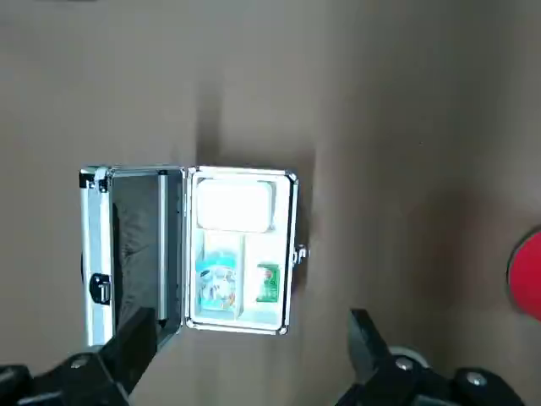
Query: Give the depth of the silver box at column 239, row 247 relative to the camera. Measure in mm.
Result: 512 millimetres
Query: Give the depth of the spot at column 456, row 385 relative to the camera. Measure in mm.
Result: 90 millimetres
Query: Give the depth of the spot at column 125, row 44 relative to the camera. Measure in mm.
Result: 571 millimetres
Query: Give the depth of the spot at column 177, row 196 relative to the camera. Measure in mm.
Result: 476 millimetres
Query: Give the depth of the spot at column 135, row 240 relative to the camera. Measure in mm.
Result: 415 millimetres
